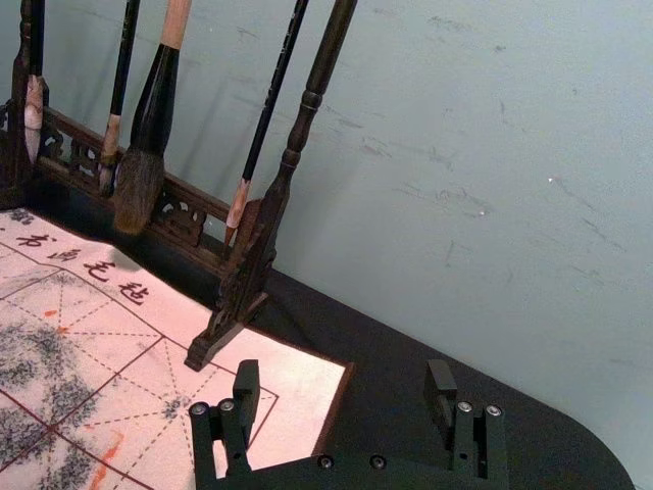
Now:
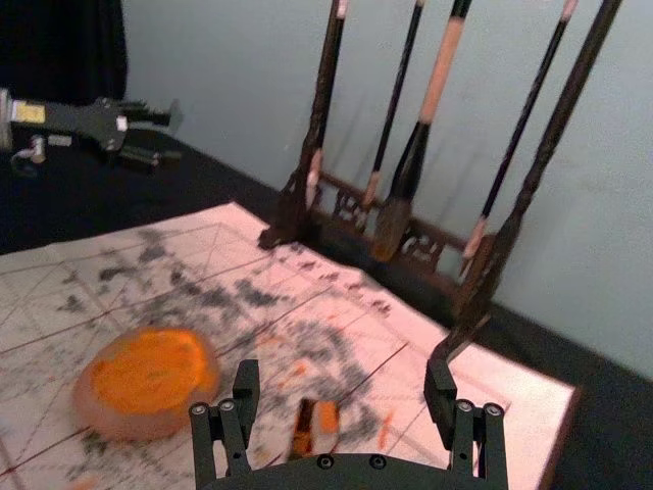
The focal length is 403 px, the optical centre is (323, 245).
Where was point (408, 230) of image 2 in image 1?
[164, 192]
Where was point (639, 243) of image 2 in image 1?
[411, 211]
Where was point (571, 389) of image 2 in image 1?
[343, 368]
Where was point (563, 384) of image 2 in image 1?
[337, 363]
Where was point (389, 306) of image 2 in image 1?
[145, 290]
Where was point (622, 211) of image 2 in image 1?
[398, 178]
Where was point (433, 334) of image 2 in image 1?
[198, 322]
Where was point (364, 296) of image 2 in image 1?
[112, 279]
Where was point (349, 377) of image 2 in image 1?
[59, 400]
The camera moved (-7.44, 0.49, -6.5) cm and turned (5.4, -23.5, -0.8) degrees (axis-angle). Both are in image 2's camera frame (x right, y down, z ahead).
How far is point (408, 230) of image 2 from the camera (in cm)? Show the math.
Same point in image 1: (164, 192)
Lens distortion: small
With the camera's turn undone = (164, 192) rotated by (-5.4, 23.5, 0.8) degrees = (338, 232)
Disparity in x = 338 − 408 = -70 px
Pixels from centre = 338 − 323 = 15 px
Depth = (focal length × move right − pixels from centre × move ahead) ÷ disparity = (403 × (-7.44) − 15 × (-6.5)) ÷ (-70) = (-2998.32 − (-97.5)) ÷ (-70) = -2900.82 ÷ (-70) = 41.4 cm
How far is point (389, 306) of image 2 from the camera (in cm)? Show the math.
Same point in image 1: (145, 290)
Lens distortion: small
With the camera's turn undone = (145, 290) rotated by (-5.4, 23.5, 0.8) degrees = (319, 323)
Disparity in x = 319 − 389 = -70 px
Pixels from centre = 319 − 323 = -4 px
Depth = (focal length × move right − pixels from centre × move ahead) ÷ disparity = (403 × (-7.44) − (-4) × (-6.5)) ÷ (-70) = (-2998.32 − 26) ÷ (-70) = -3024.32 ÷ (-70) = 43.2 cm
